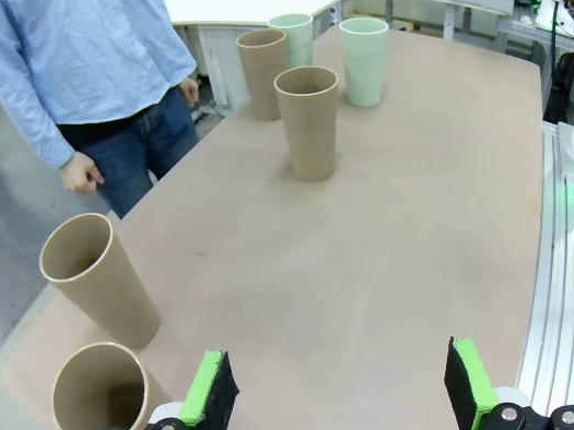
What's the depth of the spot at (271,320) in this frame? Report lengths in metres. 0.460 m.
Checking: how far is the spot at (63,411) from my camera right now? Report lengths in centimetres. 25.1 cm.
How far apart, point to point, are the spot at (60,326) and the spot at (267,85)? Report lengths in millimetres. 528 mm.
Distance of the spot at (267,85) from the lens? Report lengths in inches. 27.5 in.
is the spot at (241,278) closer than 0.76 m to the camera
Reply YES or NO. YES.
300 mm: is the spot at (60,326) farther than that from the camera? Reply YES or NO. YES.
